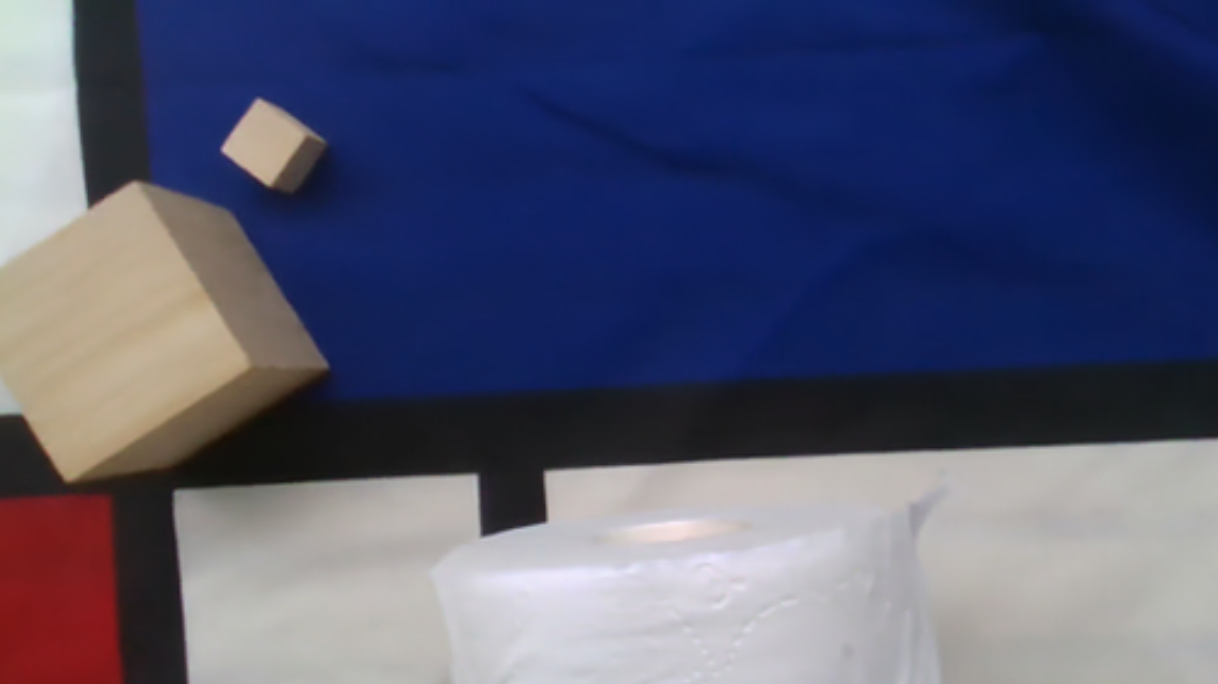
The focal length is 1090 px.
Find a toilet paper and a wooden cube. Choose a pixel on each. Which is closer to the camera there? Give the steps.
Toilet paper: pixel (670, 634), depth ≈ 21.5 cm
Wooden cube: pixel (137, 326), depth ≈ 29.4 cm
Compare the depths: 21.5 < 29.4
Closer: toilet paper
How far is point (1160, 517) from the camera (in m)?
0.348
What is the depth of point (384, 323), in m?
0.351
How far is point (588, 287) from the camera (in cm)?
34.9
